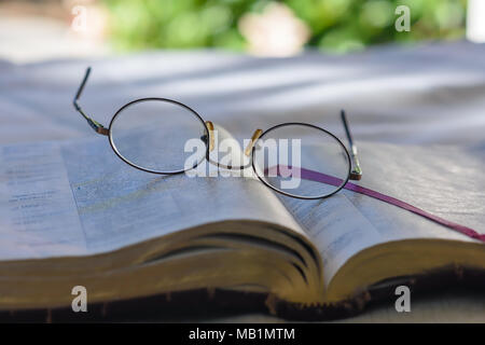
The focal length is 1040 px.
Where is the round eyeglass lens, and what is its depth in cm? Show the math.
Location: (301, 161)
Edges: (253, 151), (349, 171)
Size in the image = sqrt((349 - 253)^2 + (171 - 151)^2) = 98 px
Physical size ≈ 4.9 cm
Depth = focal length * physical size / size in the image = 1040 * 4.9 / 98 = 52.0 cm
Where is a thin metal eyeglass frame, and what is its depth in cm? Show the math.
Location: (208, 140)
Edges: (74, 108), (359, 166)
Size in the image = sqrt((359 - 74)^2 + (166 - 108)^2) = 291 px
Physical size ≈ 14.1 cm
Depth = focal length * physical size / size in the image = 1040 * 14.1 / 291 = 50.4 cm
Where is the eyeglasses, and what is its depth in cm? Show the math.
Location: (265, 149)
Edges: (75, 108), (360, 170)
Size in the image = sqrt((360 - 75)^2 + (170 - 108)^2) = 292 px
Physical size ≈ 14.5 cm
Depth = focal length * physical size / size in the image = 1040 * 14.5 / 292 = 51.6 cm
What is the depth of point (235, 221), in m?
0.421
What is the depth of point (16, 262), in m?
0.413
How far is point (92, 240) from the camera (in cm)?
42.5
